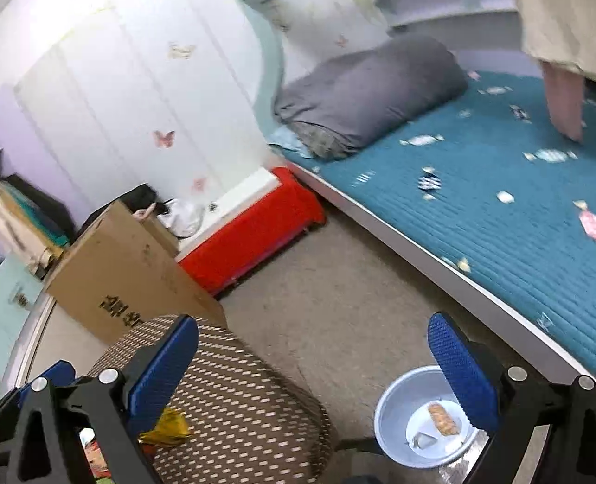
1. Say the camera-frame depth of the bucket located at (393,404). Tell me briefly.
Estimated at 23.2 inches.
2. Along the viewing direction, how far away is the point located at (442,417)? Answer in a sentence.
That's 23.7 inches.
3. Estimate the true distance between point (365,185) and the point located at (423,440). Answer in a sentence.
They're about 32.3 inches apart.
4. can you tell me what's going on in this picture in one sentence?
a pair of open grippers is in a bedroom with a teal-covered bed, a grey pillow, a cardboard box, a brown dotted cover and a pale round bin with a few bits of trash in it.
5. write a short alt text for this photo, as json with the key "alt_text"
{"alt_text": "a bedroom seen from a gripper with blue pads, with a bed, a cardboard box and a small round bin on the floor"}
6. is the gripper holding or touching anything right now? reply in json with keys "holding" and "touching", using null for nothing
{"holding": null, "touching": null}
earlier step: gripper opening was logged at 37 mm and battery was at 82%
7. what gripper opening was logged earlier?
37 mm
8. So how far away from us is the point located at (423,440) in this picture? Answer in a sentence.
It's about 23.2 inches away.
